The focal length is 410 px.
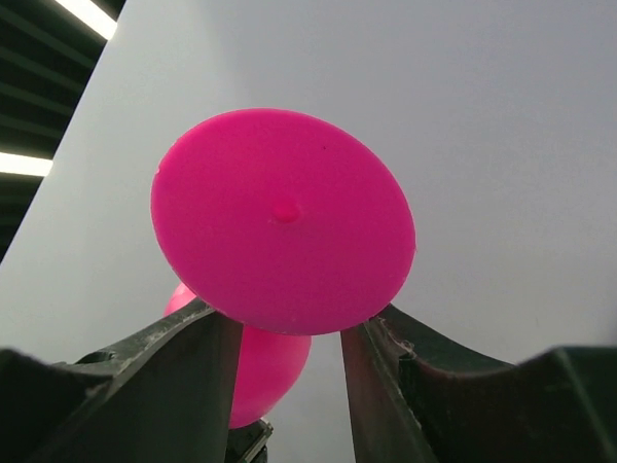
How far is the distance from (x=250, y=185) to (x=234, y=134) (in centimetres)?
1.2

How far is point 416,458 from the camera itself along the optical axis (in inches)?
2.77

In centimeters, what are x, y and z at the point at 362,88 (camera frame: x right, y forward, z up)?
(7.9, 59.6, 21.0)

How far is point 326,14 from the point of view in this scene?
1.926 ft

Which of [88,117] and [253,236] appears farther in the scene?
[88,117]

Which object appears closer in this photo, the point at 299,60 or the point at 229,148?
the point at 229,148

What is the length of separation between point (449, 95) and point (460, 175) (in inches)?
4.63

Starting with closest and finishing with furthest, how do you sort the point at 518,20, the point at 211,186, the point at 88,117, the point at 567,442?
the point at 567,442, the point at 211,186, the point at 518,20, the point at 88,117

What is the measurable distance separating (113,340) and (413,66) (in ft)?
2.10

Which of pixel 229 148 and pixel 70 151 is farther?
pixel 70 151

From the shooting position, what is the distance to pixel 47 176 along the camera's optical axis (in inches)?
25.16

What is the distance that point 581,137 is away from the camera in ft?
1.94

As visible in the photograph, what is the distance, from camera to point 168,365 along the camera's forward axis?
0.220 feet

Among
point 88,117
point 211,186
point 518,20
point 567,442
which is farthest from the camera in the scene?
point 88,117

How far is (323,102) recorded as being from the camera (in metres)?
0.60

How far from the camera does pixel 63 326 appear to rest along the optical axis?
2.172 ft

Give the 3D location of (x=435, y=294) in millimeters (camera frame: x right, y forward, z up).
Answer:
(195, 623, -97)

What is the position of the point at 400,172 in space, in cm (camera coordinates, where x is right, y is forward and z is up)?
(13.7, 60.5, 8.8)

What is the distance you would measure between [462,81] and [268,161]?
58.9 cm

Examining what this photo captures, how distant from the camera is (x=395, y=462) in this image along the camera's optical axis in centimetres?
8.2

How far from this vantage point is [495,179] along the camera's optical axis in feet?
1.98

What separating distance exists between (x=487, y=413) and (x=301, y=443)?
2.207 feet

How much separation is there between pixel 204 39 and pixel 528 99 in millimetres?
485
